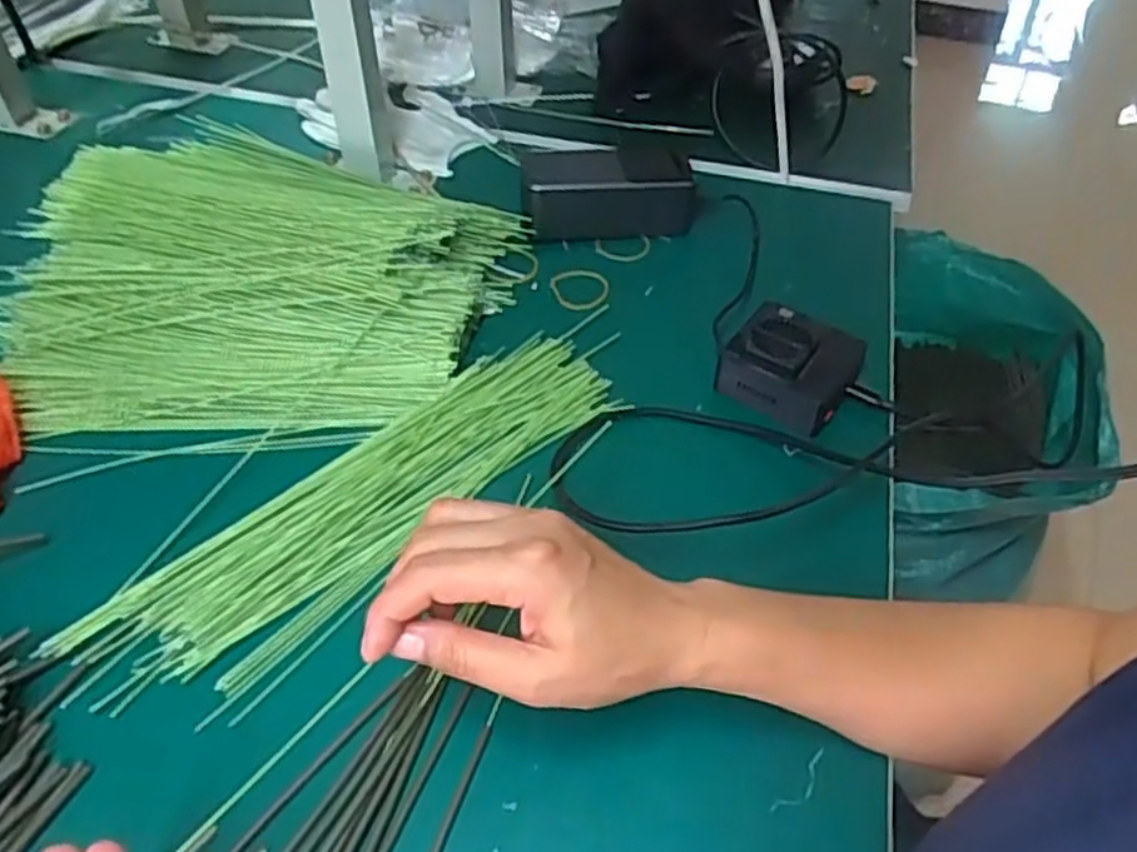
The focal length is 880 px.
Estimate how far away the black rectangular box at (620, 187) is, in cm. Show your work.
Edge pixels: (521, 197), (697, 189)
True size ≈ 13.7 cm
Size in the image = sqrt((697 - 521)^2 + (197 - 189)^2) = 176 px
Depth = focal length * true size / size in the image = 880 * 13.7 / 176 = 68.5 cm
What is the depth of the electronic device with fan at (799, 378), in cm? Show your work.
Edge pixels: (732, 335), (843, 399)
True size ≈ 8.4 cm
Size in the image = sqrt((843 - 732)^2 + (399 - 335)^2) = 128 px
Depth = focal length * true size / size in the image = 880 * 8.4 / 128 = 57.8 cm
